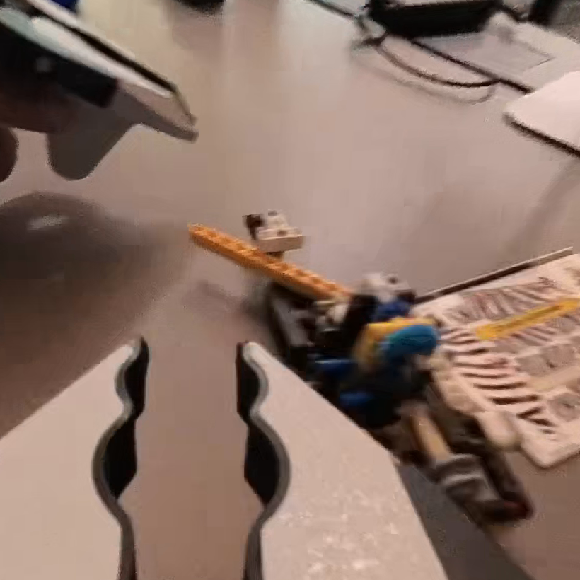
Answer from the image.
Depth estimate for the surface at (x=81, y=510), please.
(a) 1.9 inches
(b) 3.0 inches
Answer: (b)
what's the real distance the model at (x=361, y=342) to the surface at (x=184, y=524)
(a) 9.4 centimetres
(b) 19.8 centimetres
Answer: (a)
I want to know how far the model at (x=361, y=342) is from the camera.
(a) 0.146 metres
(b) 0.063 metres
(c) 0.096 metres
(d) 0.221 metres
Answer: (d)
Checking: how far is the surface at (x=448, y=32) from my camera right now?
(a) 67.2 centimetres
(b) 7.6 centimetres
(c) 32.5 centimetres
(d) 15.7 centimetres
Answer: (a)
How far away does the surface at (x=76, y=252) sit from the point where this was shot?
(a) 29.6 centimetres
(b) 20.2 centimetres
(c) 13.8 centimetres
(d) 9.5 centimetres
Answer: (a)
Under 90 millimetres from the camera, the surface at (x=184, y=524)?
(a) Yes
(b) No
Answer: (b)
